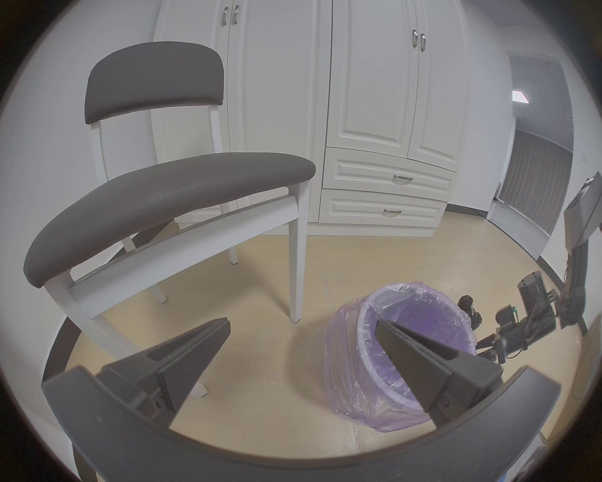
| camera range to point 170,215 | 10.9 cm |
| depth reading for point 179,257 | 14.5 cm |
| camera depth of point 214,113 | 36.9 cm |
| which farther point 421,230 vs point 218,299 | point 421,230 |
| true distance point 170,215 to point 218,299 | 49.6 cm |
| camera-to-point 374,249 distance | 78.9 cm |
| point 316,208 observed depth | 77.8 cm |
